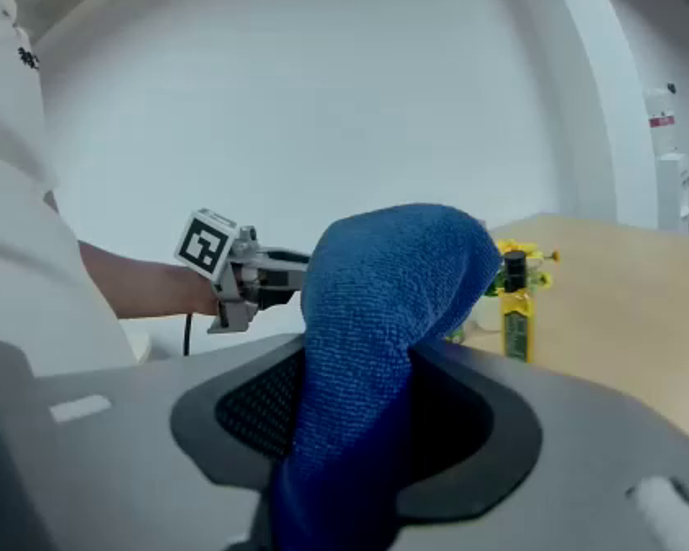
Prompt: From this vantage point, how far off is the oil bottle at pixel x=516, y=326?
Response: 32 cm.

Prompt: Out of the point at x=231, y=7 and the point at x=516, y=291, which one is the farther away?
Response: The point at x=231, y=7.

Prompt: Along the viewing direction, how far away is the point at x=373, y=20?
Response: 70 cm.

